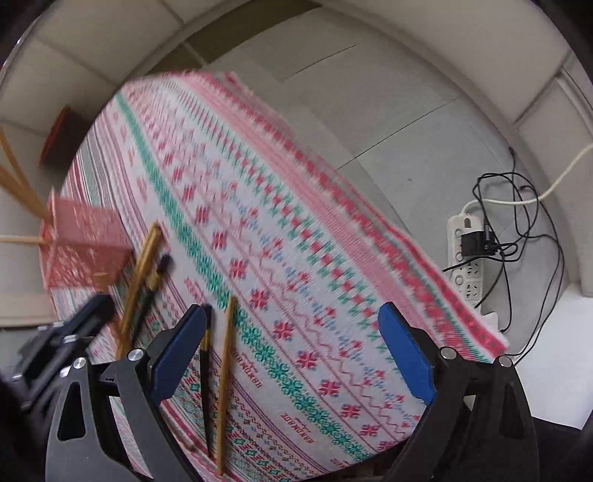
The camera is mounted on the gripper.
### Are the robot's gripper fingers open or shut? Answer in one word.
Open

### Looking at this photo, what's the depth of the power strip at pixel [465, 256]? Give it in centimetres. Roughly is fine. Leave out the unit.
30

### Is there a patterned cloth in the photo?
Yes, a cloth with colourful woven-looking patterns is in view.

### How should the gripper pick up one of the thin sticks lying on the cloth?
Pinch it gently around the middle.

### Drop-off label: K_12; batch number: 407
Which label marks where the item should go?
The label is K_12.

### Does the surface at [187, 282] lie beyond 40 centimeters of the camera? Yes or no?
No

